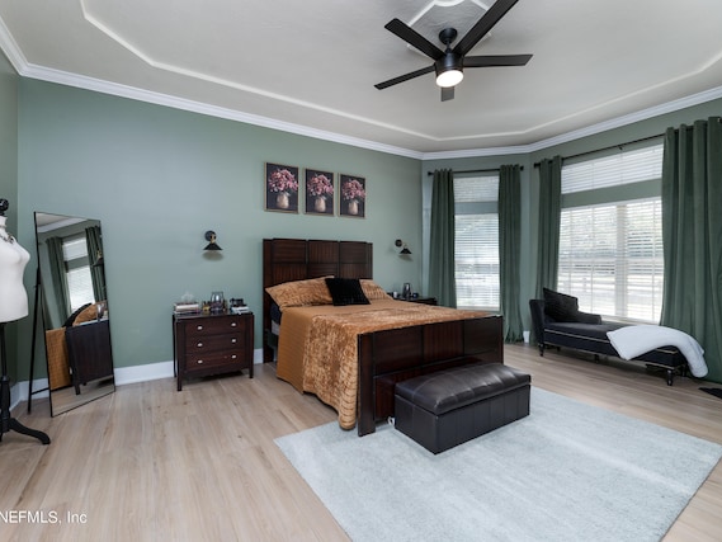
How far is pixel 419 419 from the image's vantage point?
2216 millimetres

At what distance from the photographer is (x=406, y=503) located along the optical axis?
1717mm

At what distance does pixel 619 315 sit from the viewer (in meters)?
4.41

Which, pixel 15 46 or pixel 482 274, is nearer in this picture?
pixel 15 46

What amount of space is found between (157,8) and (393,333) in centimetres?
294

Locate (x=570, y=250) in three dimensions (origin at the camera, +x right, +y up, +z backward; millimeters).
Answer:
(3051, 296, -4879)

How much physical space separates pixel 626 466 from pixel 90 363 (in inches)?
167

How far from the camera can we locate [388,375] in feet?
8.16

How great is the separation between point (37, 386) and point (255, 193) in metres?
2.89

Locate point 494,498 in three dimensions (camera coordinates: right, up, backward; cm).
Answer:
(70, -120, -176)

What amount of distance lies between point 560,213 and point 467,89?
249cm

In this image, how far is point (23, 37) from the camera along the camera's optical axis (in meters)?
2.57

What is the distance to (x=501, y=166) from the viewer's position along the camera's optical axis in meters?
5.28

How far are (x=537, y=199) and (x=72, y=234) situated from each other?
232 inches

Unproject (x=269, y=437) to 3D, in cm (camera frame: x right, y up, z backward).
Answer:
(-66, -120, -234)

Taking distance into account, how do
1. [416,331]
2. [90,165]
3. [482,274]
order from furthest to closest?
[482,274]
[90,165]
[416,331]

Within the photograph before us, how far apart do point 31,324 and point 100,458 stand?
5.93ft

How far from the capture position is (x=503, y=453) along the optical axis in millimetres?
2171

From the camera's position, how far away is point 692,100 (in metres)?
3.73

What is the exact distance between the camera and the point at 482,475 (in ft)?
6.39

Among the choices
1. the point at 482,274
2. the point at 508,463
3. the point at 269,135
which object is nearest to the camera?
the point at 508,463

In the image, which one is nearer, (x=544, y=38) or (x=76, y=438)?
(x=76, y=438)

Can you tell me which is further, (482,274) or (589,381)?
(482,274)
